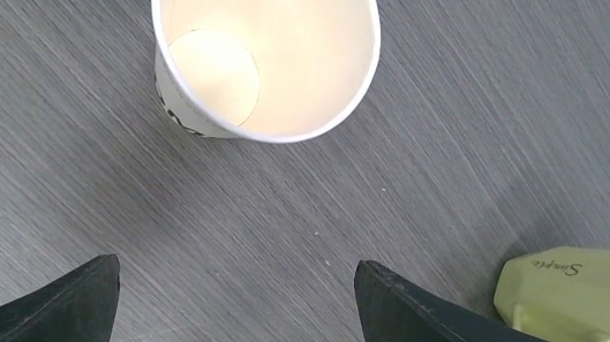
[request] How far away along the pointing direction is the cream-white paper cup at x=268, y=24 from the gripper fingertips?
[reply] About 14.5 cm
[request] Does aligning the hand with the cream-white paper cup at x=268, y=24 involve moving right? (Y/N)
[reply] Y
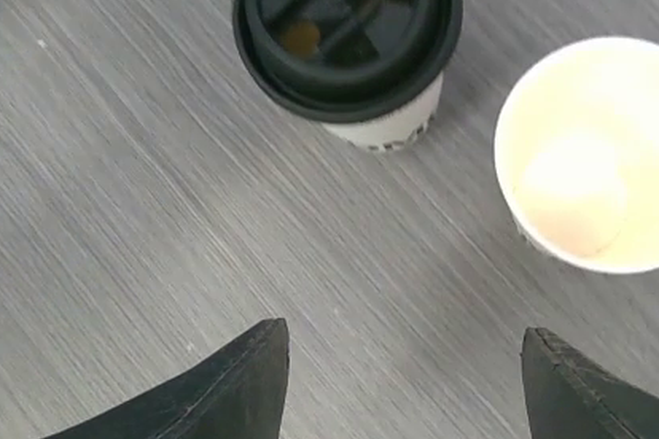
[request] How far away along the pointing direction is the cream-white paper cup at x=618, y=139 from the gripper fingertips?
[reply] About 16.3 cm
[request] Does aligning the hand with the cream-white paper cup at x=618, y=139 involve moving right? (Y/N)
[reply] Y
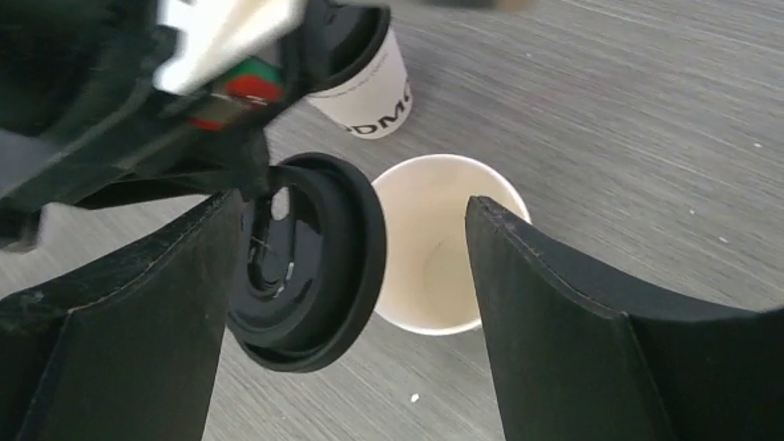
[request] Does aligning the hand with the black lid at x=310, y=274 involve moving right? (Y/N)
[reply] N
